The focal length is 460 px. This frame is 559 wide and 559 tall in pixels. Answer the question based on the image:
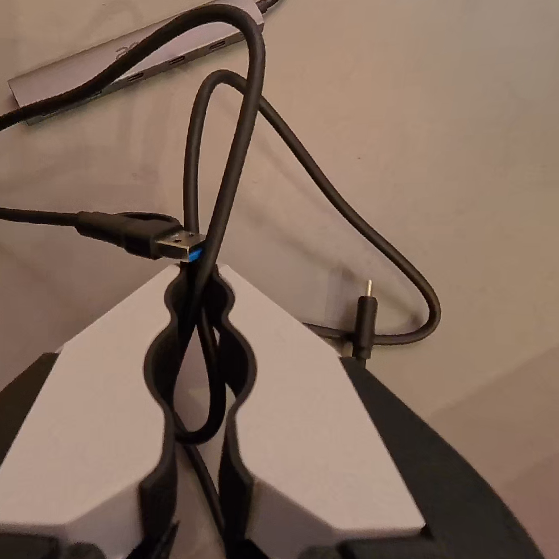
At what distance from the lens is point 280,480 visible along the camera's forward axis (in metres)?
0.07

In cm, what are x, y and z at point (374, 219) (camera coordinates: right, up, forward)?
(3.9, 2.5, 21.9)

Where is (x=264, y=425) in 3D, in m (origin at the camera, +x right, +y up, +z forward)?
(-0.004, -0.026, 0.078)

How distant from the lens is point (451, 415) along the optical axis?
0.659ft

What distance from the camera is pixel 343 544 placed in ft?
0.20

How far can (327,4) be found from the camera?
0.25 meters

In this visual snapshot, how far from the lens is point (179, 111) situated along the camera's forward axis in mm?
215

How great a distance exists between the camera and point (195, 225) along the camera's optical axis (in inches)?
5.93

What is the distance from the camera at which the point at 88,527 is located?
0.06 metres

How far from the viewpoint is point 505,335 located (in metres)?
0.22

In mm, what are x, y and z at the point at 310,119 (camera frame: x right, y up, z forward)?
(11, 73, 228)

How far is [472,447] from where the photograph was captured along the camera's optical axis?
0.20 m
